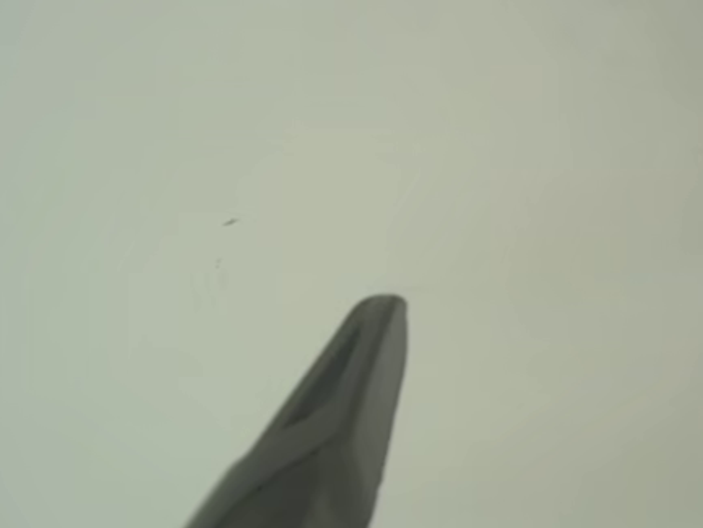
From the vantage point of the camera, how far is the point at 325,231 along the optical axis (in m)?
0.64

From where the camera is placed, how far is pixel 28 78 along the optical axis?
2.064 ft

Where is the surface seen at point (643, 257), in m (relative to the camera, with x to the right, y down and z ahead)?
(0.238, -0.007, 0.629)

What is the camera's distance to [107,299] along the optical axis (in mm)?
664

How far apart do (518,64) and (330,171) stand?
16.4 cm

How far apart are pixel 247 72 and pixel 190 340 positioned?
20.7cm

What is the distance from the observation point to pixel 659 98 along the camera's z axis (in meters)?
0.60

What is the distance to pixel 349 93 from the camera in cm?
61.6

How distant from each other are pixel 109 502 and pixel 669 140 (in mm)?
530

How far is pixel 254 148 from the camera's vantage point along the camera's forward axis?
2.071ft

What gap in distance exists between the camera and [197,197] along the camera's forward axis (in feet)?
2.10

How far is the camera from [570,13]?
59.1 centimetres

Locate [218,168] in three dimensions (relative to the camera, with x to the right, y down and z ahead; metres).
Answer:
(-0.091, -0.070, 0.635)

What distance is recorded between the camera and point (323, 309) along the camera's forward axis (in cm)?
65.5

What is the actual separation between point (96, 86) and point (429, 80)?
0.748 feet

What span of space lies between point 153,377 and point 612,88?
0.42 metres

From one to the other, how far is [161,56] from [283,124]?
9.0cm

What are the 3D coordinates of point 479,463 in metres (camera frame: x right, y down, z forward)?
(0.107, 0.172, 0.679)
